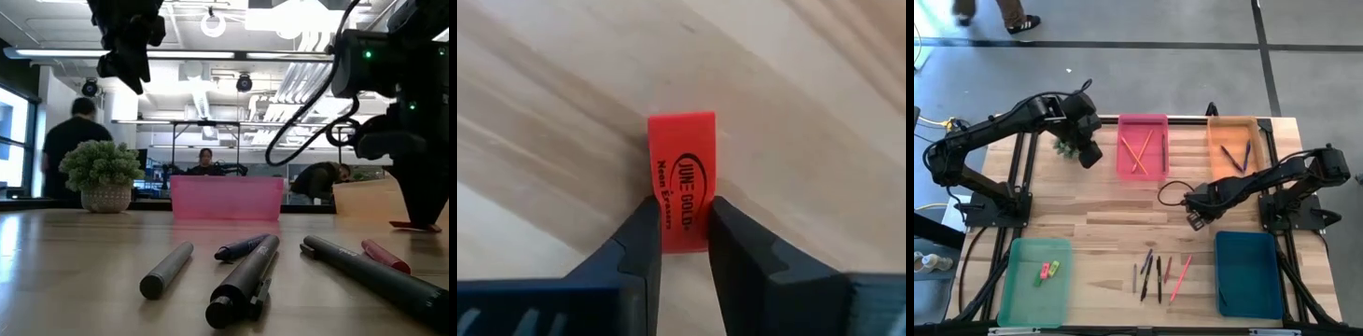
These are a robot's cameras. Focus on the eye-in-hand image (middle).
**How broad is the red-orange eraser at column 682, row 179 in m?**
Around 0.019 meters.

